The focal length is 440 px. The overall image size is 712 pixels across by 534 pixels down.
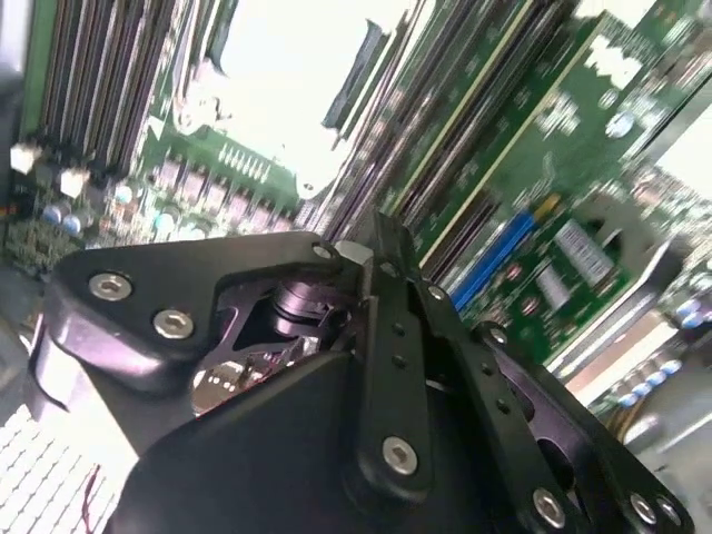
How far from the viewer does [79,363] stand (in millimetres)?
67

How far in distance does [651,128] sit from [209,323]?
6.99 inches

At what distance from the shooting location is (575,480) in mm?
91

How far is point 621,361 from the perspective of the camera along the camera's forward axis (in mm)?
207

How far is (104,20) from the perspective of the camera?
0.521 feet

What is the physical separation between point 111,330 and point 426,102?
0.456 ft

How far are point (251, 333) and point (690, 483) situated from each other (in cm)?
21.8

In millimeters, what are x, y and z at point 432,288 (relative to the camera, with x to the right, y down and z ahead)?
(24, 7, 135)

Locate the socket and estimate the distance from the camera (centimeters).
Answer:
[302, 78], 16.0 centimeters

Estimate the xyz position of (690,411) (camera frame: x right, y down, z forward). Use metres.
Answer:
(0.163, 0.071, 0.211)

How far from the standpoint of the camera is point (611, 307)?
0.13 metres

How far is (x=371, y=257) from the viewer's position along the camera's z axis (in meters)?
0.13

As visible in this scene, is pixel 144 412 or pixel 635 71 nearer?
pixel 144 412

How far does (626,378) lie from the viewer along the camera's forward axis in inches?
8.90

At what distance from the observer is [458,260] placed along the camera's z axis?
0.20m

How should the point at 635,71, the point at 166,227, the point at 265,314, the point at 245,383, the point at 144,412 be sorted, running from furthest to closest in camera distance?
the point at 245,383
the point at 166,227
the point at 635,71
the point at 265,314
the point at 144,412

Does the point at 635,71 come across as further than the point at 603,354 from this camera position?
No

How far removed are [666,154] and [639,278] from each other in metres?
0.07
